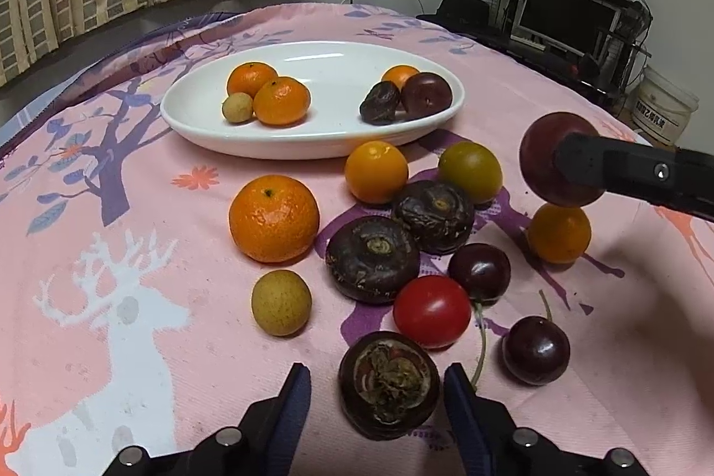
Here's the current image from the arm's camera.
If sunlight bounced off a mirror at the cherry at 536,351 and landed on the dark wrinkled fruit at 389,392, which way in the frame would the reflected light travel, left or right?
Left
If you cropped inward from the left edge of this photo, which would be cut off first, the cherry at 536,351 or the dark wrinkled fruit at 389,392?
The dark wrinkled fruit
